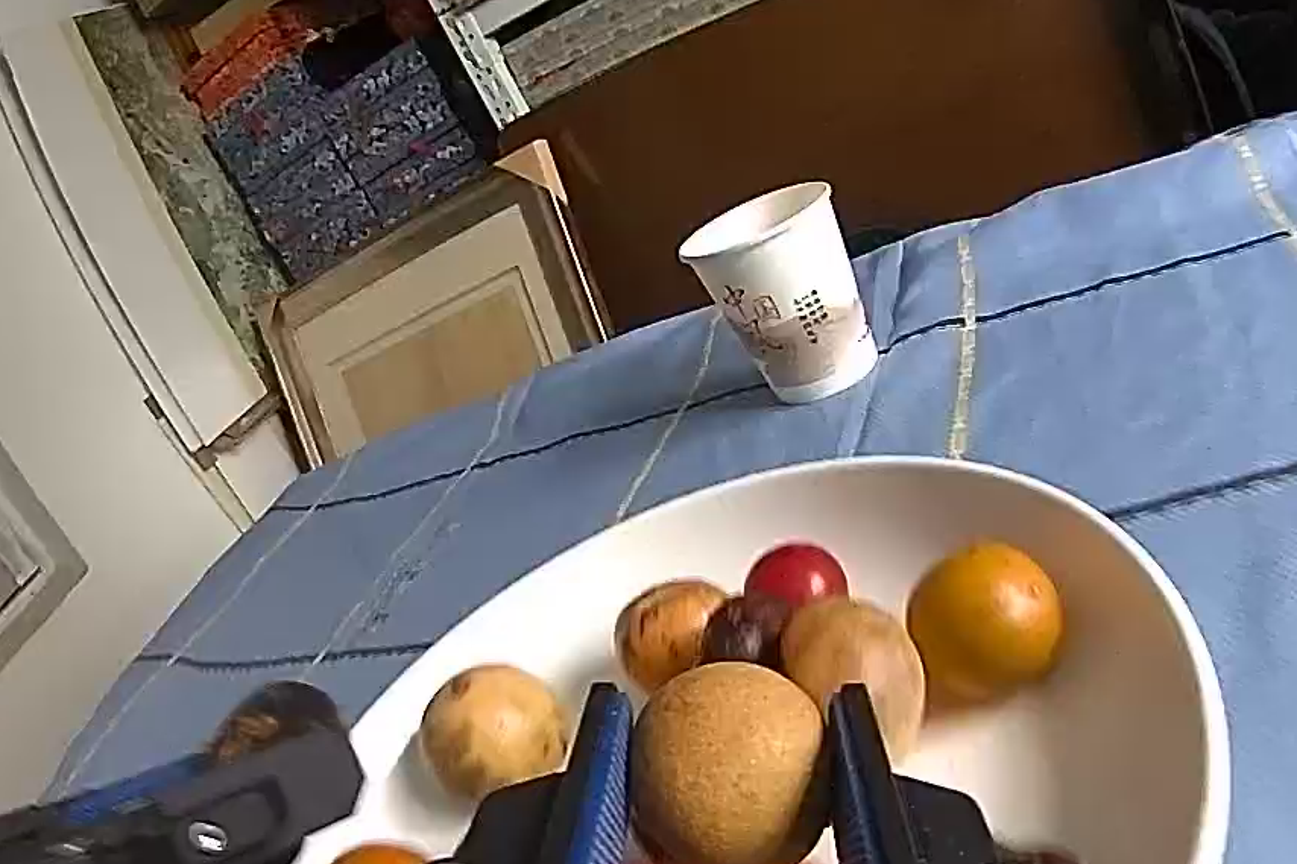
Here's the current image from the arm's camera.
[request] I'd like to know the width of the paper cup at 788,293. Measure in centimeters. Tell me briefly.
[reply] From the image, the width of the paper cup at 788,293 is estimated at 6 centimeters.
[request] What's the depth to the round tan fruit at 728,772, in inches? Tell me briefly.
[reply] The camera is separated from the round tan fruit at 728,772 by 4 inches.
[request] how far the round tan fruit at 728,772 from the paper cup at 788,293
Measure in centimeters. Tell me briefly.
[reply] From the round tan fruit at 728,772 to the paper cup at 788,293 it is 31 centimeters.
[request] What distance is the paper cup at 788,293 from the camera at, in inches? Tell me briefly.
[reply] Measured from the camera, the paper cup at 788,293 is 16 inches away.
